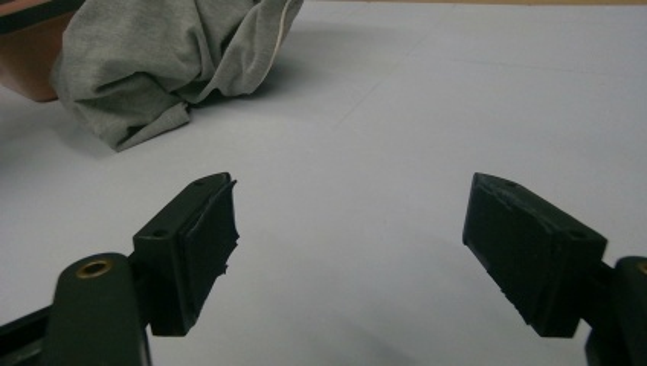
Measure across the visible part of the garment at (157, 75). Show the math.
Real size ≈ 18.6 cm
Endpoints: (52, 75), (266, 75)
Size in the image = 266 - 52 = 214 px
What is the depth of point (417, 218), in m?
0.173
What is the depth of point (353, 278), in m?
0.154
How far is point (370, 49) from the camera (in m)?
0.342
